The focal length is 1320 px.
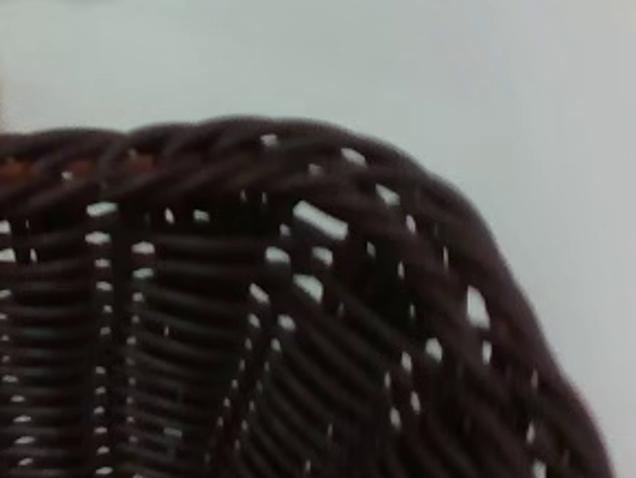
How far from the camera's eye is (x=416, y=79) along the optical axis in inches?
16.22

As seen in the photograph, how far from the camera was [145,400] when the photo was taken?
10.22 inches

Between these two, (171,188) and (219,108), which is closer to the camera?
(171,188)

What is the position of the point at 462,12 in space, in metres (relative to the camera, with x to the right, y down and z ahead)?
(0.047, -0.074, 0.437)

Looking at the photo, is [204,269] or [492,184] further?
[492,184]

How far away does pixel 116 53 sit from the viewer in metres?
0.386

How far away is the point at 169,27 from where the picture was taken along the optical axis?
399 millimetres

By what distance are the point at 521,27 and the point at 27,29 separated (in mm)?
161

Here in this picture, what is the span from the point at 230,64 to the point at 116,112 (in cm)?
4.2

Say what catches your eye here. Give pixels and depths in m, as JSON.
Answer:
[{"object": "basket", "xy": [38, 470], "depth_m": 0.266}]

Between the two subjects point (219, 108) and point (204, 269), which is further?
point (219, 108)

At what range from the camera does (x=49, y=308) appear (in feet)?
0.748

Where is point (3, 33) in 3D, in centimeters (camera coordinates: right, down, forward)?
(-9.2, -6.0, 37.9)

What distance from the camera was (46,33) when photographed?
384 mm

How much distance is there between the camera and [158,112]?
376mm

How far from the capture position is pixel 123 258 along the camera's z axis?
225mm

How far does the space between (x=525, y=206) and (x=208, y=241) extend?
7.10 inches

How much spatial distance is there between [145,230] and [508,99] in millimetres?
219
